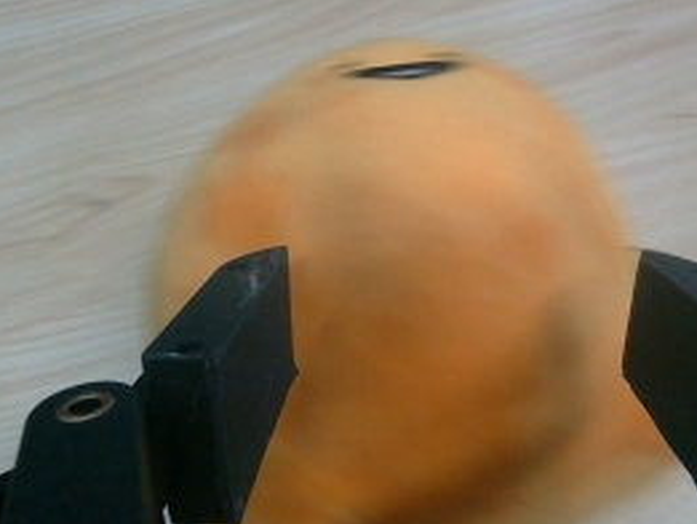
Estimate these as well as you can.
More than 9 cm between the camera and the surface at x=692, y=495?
Yes

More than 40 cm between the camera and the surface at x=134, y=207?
No

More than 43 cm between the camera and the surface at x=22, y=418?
No

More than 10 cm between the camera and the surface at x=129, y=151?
Yes

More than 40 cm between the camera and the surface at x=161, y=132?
No

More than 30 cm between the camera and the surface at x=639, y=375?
No

